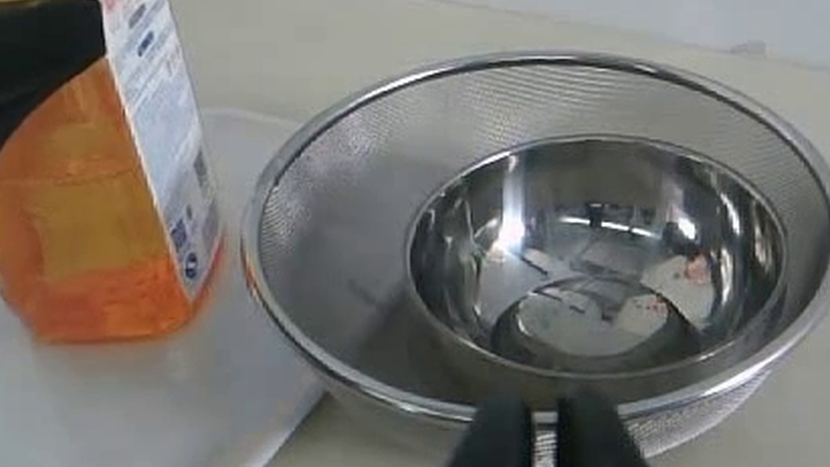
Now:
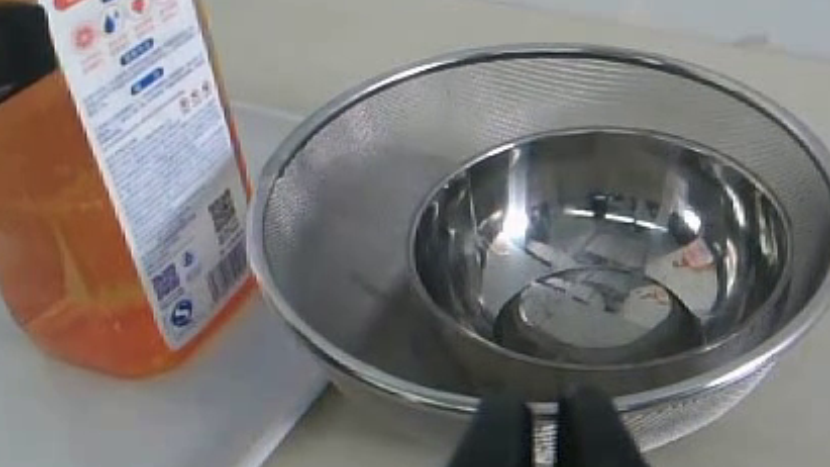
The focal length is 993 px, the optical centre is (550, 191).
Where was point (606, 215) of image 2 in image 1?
[602, 223]
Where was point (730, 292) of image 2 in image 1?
[726, 300]
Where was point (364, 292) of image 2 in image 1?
[361, 301]
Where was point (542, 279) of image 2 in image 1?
[539, 289]
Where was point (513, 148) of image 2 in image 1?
[510, 156]
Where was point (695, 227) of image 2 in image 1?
[691, 235]
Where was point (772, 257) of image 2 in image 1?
[768, 265]
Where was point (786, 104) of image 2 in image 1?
[782, 111]
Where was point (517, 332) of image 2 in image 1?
[514, 341]
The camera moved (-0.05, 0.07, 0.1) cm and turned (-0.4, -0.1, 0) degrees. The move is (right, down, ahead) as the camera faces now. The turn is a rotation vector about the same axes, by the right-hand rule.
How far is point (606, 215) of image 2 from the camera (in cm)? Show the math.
Match in image 1: (602, 223)
Lens distortion: small
With the camera's turn undone = (602, 223) rotated by (0.4, 0.1, 0) degrees = (604, 216)
Shift in x = 604 - 606 = -2 px, too small to triangulate
Depth ≈ 43.3 cm
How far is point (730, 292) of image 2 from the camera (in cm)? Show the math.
Match in image 1: (726, 300)
Lens distortion: small
With the camera's turn undone = (726, 300) rotated by (0.4, 0.1, 0) degrees = (728, 293)
Shift in x = 728 - 730 = -2 px, too small to triangulate
Depth ≈ 39.2 cm
